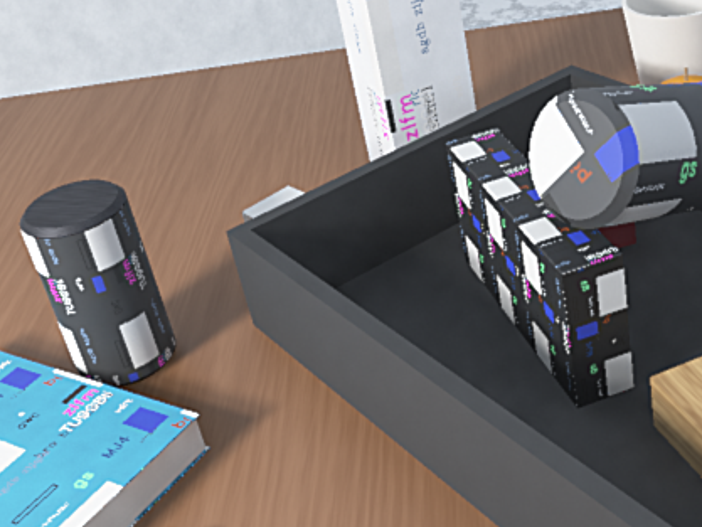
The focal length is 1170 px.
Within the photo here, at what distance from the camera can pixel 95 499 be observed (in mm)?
642

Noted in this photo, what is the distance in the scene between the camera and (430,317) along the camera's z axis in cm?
76.0

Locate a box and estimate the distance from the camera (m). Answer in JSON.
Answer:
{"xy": [542, 270], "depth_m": 0.638}

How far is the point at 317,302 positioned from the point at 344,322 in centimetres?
2.9

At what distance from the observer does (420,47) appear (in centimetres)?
85.7

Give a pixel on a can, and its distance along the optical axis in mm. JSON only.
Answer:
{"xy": [100, 282], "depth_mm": 725}

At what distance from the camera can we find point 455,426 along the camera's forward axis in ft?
1.932

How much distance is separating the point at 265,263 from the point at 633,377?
232 millimetres

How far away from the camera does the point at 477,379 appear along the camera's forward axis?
0.697 meters

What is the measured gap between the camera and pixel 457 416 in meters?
0.581

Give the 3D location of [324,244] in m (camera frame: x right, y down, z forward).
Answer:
(-0.018, -0.012, 0.792)

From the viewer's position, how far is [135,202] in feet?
3.241

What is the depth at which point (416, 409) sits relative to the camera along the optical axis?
0.622m

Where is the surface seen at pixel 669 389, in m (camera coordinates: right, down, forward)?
(0.166, 0.066, 0.604)
